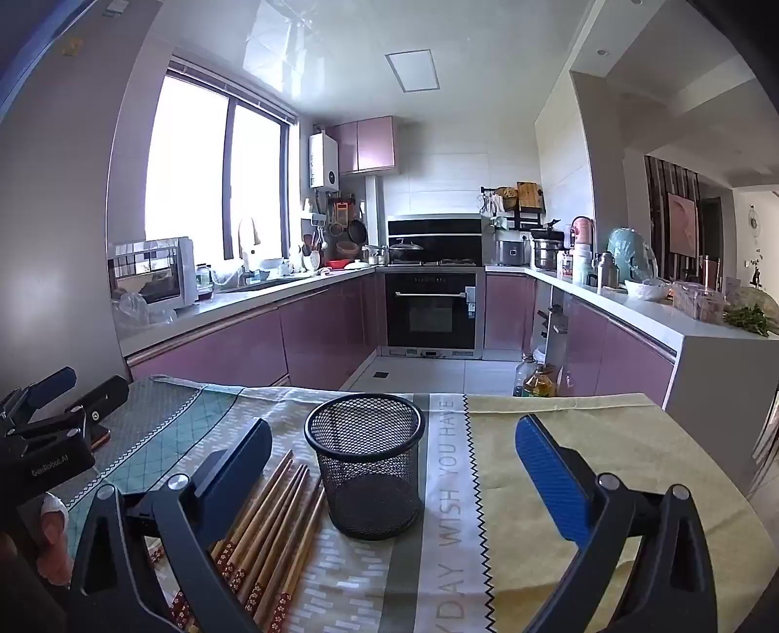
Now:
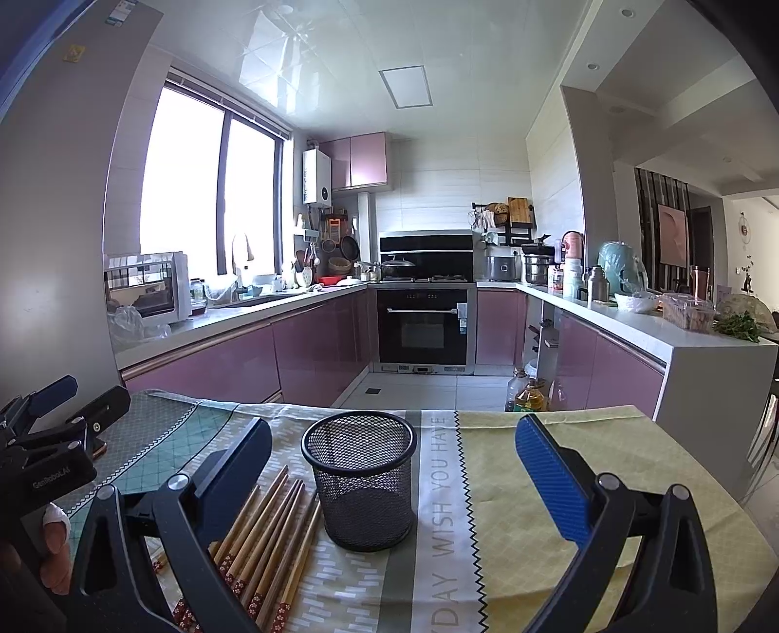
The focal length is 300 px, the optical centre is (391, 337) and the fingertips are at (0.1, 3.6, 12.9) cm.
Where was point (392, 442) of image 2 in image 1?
[399, 426]
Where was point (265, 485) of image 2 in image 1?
[269, 470]
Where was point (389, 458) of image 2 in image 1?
[396, 443]
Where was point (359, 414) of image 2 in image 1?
[365, 397]
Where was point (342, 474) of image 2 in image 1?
[347, 459]
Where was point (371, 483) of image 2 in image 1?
[377, 468]
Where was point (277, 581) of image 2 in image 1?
[279, 570]
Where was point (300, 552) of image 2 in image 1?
[303, 540]
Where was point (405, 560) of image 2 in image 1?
[410, 549]
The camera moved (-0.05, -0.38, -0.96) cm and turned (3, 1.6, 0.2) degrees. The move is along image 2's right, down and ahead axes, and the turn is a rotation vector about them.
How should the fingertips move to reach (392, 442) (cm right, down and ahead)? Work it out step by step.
Same point in image 1: (399, 426)
Lens distortion: small
Corrected for the turn = (399, 426) rotated by (-3, -1.6, -0.2) degrees = (391, 443)
Parallax in x = 391 - 392 = -1 px, too small to triangulate
Depth by eye ~ 24.0 cm
Right of the camera ~ 0.0 cm
Down from the camera ~ 8.8 cm
From the fingertips = (right, down, depth) - fingertips = (0.0, 8.8, 24.0) - (0.1, 3.6, 12.9) = (-0.1, 5.2, 11.1) cm
Between the fingers? no
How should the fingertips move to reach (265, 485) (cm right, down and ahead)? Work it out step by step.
Same point in image 1: (269, 470)
Lens distortion: too large to triangulate
Depth by eye ~ 28.3 cm
Right of the camera ~ -14.1 cm
Down from the camera ~ 16.5 cm
From the fingertips = (right, down, depth) - fingertips = (-14.1, 16.5, 28.3) - (0.1, 3.6, 12.9) = (-14.2, 12.9, 15.4) cm
Between the fingers? no
